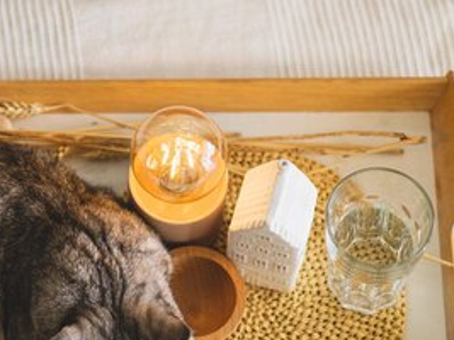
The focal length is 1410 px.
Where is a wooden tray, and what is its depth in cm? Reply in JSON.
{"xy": [206, 99], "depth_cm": 108.4}
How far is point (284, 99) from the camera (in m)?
1.085
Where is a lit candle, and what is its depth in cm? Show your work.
Position in the image: (179, 175)
Edges: (172, 107), (187, 242)
Size in the image = √((187 − 172)² + (242 − 107)²) = 136 px
Actual size ≈ 9.8 cm
Depth = focal length × actual size ÷ size in the image = 1410 × 9.8 ÷ 136 = 101.6 cm
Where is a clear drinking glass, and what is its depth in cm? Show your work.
Position in the image: (374, 237)
Edges: (357, 310), (390, 169)
Size in the image = √((390 − 357)² + (310 − 169)²) = 145 px
Actual size ≈ 10.6 cm
Depth = focal length × actual size ÷ size in the image = 1410 × 10.6 ÷ 145 = 103.1 cm
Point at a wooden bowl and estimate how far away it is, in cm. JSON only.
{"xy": [206, 293], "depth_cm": 104.4}
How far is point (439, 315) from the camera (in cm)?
105.3
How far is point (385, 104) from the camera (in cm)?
108.9
